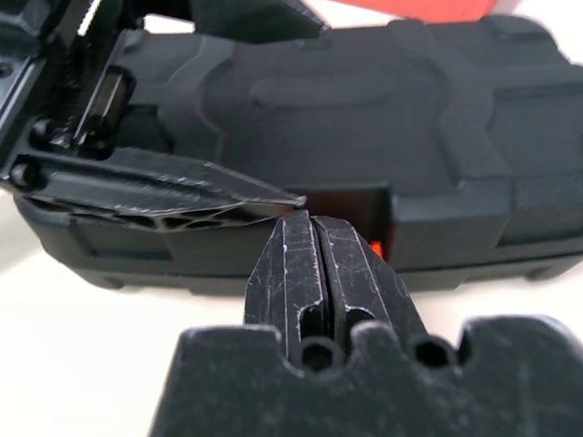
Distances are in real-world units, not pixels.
distance the spot at pixel [239, 211] to the spot at pixel [561, 126] = 12.8 centimetres
distant one of the spot at pixel [561, 126], the spot at pixel [239, 211] = the spot at pixel [561, 126]
camera-to-spot at pixel [214, 207] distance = 9.8 centimetres
depth at the spot at pixel [174, 85] = 15.7 centimetres
the spot at pixel [177, 53] camera range = 17.1 centimetres
camera-to-spot at pixel [63, 155] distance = 10.1 centimetres
the spot at pixel [54, 52] depth (from camera) = 9.4 centimetres
